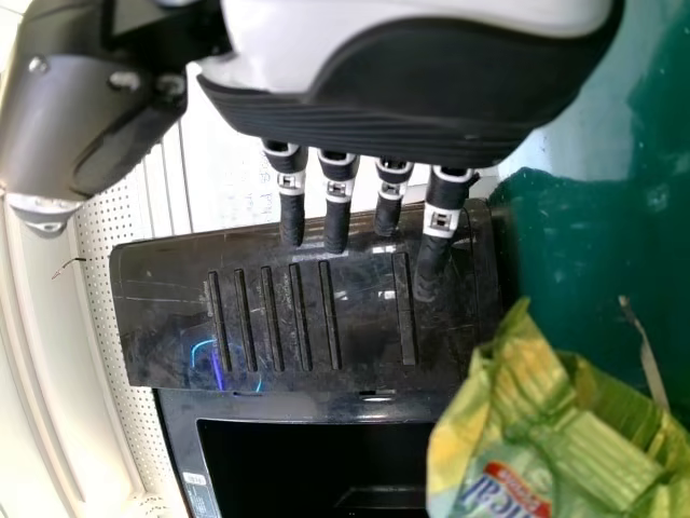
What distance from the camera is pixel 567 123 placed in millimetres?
129

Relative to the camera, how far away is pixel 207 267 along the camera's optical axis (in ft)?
0.831

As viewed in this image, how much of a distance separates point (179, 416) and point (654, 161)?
0.341m

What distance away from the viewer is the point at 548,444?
0.065 meters

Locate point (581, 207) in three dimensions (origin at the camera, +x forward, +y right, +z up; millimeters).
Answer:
(123, 68, 15)

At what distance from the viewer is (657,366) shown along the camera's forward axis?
8.1cm

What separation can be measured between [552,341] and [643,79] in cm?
11.6

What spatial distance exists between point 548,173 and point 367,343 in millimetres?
143

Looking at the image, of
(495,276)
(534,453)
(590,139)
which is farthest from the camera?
(495,276)

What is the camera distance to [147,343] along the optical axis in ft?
0.884

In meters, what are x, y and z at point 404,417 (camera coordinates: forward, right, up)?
(0.243, 0.019, -0.104)

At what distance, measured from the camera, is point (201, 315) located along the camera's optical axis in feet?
0.844

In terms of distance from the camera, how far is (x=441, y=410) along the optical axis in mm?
239

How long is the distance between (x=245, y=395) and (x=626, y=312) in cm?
24.4

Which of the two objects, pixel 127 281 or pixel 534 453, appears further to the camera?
pixel 127 281

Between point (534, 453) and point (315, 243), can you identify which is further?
point (315, 243)

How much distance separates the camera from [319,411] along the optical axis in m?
0.253

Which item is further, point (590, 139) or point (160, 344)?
point (160, 344)

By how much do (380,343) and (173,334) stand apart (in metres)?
0.149

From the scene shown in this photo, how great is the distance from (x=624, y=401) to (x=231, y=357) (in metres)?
0.240

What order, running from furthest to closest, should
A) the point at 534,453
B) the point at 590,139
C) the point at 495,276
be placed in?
the point at 495,276 > the point at 590,139 > the point at 534,453

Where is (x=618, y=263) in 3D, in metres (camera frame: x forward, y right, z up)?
(0.101, 0.068, -0.003)

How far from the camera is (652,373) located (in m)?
0.083
